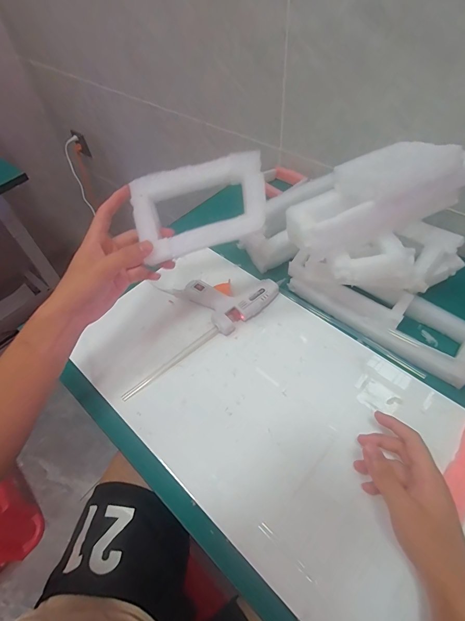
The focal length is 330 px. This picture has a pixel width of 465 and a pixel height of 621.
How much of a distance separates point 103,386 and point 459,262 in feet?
1.74

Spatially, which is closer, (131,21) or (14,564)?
(14,564)

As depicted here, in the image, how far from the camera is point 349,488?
36.5 cm

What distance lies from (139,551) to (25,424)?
0.903 ft

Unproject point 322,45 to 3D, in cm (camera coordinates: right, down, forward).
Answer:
(15.0, -44.0, 55.1)

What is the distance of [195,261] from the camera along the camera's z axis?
590 mm

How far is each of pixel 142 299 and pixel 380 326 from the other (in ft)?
1.23

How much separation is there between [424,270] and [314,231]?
0.19 meters

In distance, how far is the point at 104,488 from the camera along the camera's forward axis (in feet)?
1.84

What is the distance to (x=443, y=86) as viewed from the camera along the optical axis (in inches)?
18.66

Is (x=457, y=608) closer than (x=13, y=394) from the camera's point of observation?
Yes

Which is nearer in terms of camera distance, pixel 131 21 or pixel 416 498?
pixel 416 498

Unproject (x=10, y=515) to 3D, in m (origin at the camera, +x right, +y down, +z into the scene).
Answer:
(-0.642, 0.592, 0.957)

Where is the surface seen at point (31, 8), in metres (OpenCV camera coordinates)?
(-0.643, -0.969, 1.061)

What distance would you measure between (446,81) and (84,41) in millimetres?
1292

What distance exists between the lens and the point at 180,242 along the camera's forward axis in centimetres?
37.2

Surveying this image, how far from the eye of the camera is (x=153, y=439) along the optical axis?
419mm

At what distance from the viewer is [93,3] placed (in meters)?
1.10

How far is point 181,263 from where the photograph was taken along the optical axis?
58.7 cm

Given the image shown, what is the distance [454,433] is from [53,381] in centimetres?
48.1

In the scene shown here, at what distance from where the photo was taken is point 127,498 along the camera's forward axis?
1.757ft

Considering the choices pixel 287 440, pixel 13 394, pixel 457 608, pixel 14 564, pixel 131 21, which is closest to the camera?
pixel 457 608

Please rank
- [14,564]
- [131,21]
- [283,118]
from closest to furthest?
[283,118] → [14,564] → [131,21]
